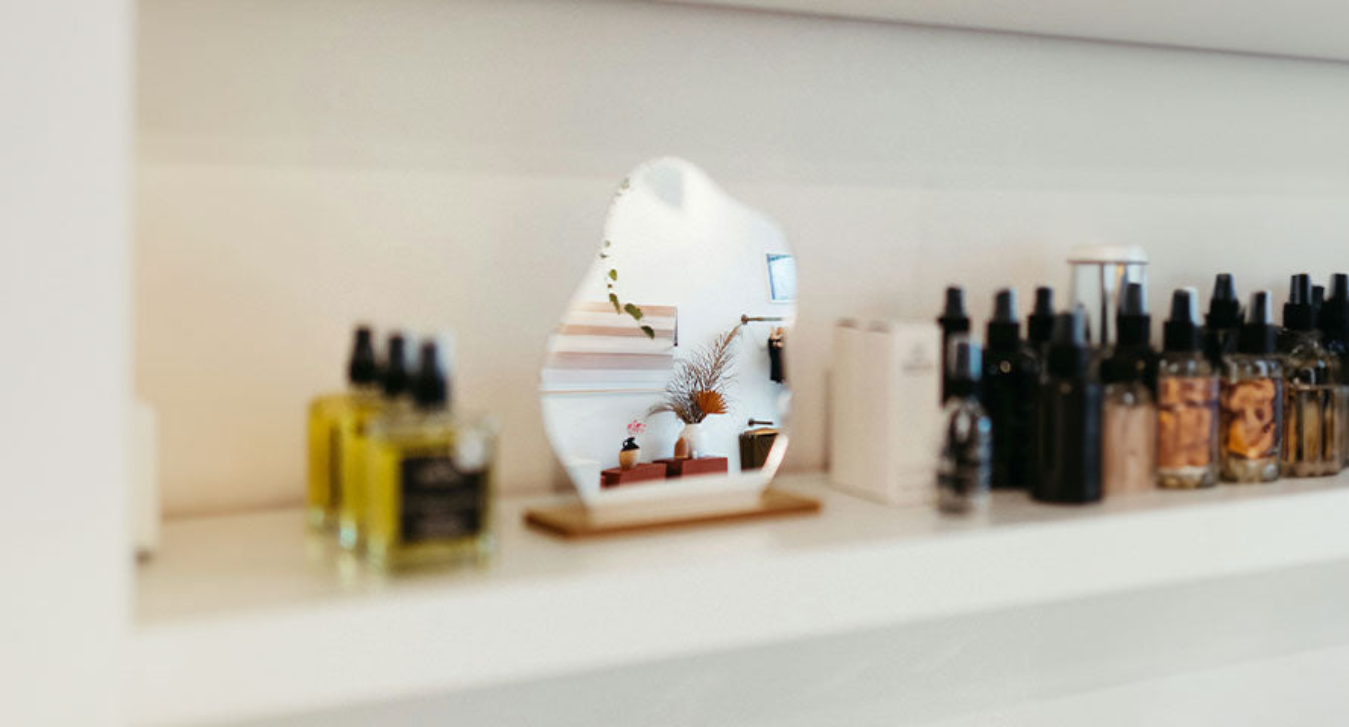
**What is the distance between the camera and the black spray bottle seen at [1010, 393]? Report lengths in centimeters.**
130.1 cm.

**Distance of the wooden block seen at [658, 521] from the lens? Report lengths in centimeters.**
119.5 cm.

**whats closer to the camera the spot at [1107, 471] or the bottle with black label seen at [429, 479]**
The bottle with black label seen at [429, 479].

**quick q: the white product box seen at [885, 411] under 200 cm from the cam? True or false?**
True.

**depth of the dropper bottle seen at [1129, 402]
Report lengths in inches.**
50.8 in.

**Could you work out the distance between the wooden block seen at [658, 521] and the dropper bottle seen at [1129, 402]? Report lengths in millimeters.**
333 mm.

